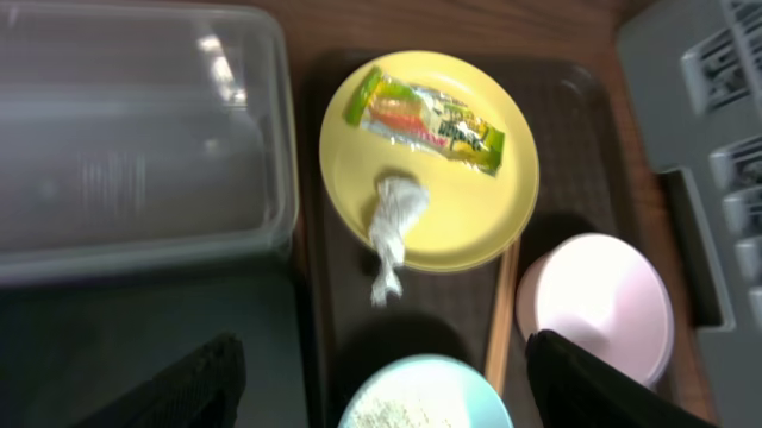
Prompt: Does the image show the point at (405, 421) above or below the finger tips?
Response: below

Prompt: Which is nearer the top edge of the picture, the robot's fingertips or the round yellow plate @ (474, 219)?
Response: the round yellow plate @ (474, 219)

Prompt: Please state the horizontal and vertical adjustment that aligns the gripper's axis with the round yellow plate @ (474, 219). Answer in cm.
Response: 7.7 cm right, 7.5 cm down

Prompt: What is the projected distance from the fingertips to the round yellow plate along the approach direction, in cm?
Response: 22.2 cm

